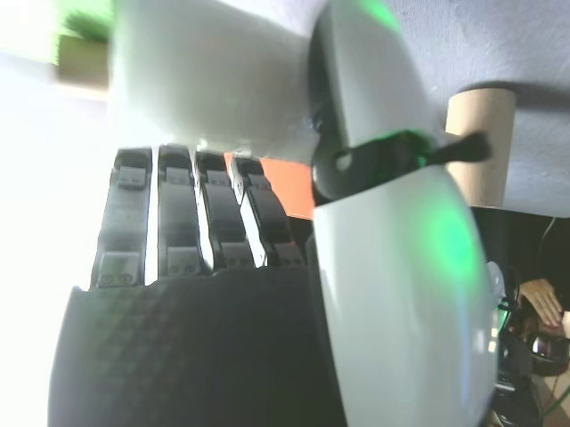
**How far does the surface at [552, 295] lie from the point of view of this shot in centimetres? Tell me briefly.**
Its depth is about 75.4 cm.

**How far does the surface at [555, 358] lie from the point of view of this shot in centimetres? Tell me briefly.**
Its depth is about 82.6 cm.

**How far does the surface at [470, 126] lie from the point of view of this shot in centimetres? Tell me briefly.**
Its depth is about 15.6 cm.

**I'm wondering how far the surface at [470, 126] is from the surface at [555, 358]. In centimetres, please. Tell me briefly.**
Looks like 109.6 cm.

